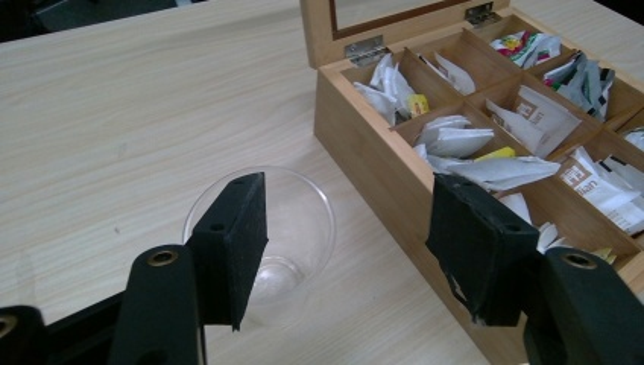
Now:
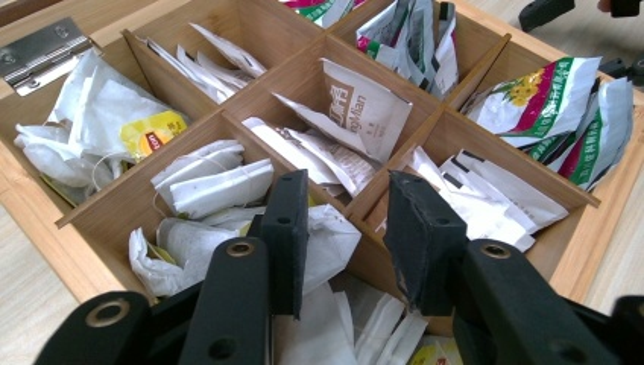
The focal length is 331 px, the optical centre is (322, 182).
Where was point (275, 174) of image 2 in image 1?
[492, 138]
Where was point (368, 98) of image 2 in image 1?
[546, 114]
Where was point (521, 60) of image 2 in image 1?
out of view
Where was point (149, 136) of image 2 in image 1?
[416, 104]
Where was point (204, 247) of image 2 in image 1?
[446, 166]
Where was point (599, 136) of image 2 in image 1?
out of view
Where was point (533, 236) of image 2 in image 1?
out of view
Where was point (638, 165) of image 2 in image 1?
out of view
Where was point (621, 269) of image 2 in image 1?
out of view
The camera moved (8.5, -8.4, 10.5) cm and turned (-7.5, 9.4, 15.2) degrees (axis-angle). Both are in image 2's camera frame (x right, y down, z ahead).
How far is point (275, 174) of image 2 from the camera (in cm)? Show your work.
Match in image 1: (492, 138)
Lens distortion: small
With the camera's turn undone = (492, 138) rotated by (7.5, -9.4, -15.2) degrees = (411, 62)
Shift in x = 411 - 275 = 136 px
Pixels from centre = 411 - 322 = 89 px
Depth = (focal length × move right - pixels from centre × move ahead) / shift = (331 × 8.5 - 89 × 10.5) / 136 = (2813.5 - 934.5) / 136 = 1879 / 136 = 13.8 cm
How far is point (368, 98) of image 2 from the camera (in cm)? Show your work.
Match in image 1: (546, 114)
Lens distortion: small
With the camera's turn undone = (546, 114) rotated by (7.5, -9.4, -15.2) degrees = (453, 28)
Shift in x = 453 - 368 = 85 px
Pixels from centre = 453 - 322 = 131 px
Depth = (focal length × move right - pixels from centre × move ahead) / shift = (331 × 8.5 - 131 × 10.5) / 85 = (2813.5 - 1375.5) / 85 = 1438 / 85 = 16.9 cm
